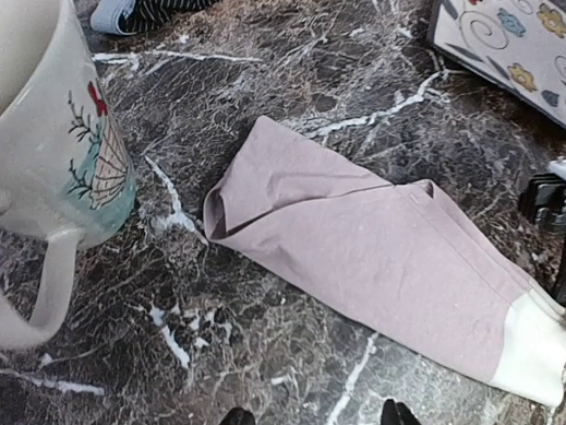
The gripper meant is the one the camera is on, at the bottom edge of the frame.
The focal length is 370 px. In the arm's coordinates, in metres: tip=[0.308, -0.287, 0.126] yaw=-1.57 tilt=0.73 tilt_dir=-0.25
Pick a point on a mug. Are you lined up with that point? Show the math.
Mug: at (51, 167)
Going straight down, the gripper lands at: (275, 376)
Error right in the picture ≈ -0.089 m
Error up in the picture ≈ 0.075 m
Picture right, in the arm's axes = (cos(yaw), sin(yaw)) = (cos(-1.57), sin(-1.57)) = (0.001, -1.000)
Picture up, in the arm's axes = (-sin(yaw), cos(yaw)) = (1.000, 0.001)
Move = error right · picture right + error up · picture up = -0.089 · (0.001, -1.000) + 0.075 · (1.000, 0.001) = (0.075, 0.089) m
New position = tip + move = (0.308, -0.287) + (0.075, 0.089) = (0.383, -0.198) m
Distance to move = √(0.075² + 0.089²) = 0.116 m
Lined up (within 0.02 m)? 0.116 ≥ 0.02, so no
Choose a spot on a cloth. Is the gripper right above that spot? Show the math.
Cloth: at (388, 254)
Going straight down, the gripper lands at: (275, 376)
Error right in the picture ≈ 0.070 m
Error up in the picture ≈ 0.072 m
Picture right, in the arm's axes = (cos(yaw), sin(yaw)) = (cos(-1.57), sin(-1.57)) = (0.001, -1.000)
Picture up, in the arm's axes = (-sin(yaw), cos(yaw)) = (1.000, 0.001)
Move = error right · picture right + error up · picture up = 0.070 · (0.001, -1.000) + 0.072 · (1.000, 0.001) = (0.072, -0.070) m
New position = tip + move = (0.308, -0.287) + (0.072, -0.070) = (0.380, -0.357) m
Distance to move = √(0.072² + (-0.070)²) = 0.100 m
Lined up (within 0.02 m)? 0.100 ≥ 0.02, so no
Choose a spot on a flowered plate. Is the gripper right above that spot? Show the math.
Flowered plate: at (495, 24)
Going straight down, the gripper lands at: (275, 376)
Error right in the picture ≈ 0.210 m
Error up in the picture ≈ 0.299 m
Picture right, in the arm's axes = (cos(yaw), sin(yaw)) = (cos(-1.57), sin(-1.57)) = (0.001, -1.000)
Picture up, in the arm's axes = (-sin(yaw), cos(yaw)) = (1.000, 0.001)
Move = error right · picture right + error up · picture up = 0.210 · (0.001, -1.000) + 0.299 · (1.000, 0.001) = (0.299, -0.210) m
New position = tip + move = (0.308, -0.287) + (0.299, -0.210) = (0.607, -0.497) m
Distance to move = √(0.299² + (-0.210)²) = 0.365 m
Lined up (within 0.02 m)? 0.365 ≥ 0.02, so no
